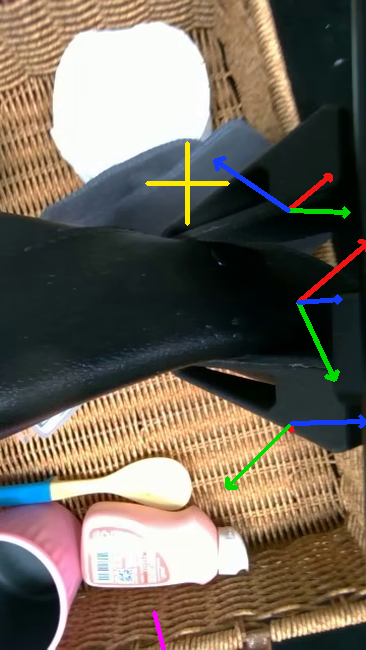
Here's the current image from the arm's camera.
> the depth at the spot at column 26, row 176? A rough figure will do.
Roughly 24 cm
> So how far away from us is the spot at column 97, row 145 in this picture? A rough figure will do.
Roughly 20 cm
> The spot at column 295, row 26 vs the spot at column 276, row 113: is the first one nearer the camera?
No
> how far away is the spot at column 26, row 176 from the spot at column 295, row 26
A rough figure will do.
Roughly 22 cm
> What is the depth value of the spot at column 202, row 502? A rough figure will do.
Roughly 24 cm
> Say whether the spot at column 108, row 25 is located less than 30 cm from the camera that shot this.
Yes
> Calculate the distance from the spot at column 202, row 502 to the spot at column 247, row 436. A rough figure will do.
Roughly 6 cm
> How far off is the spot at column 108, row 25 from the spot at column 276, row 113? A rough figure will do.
Roughly 13 cm
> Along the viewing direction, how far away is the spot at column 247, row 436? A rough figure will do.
Roughly 24 cm
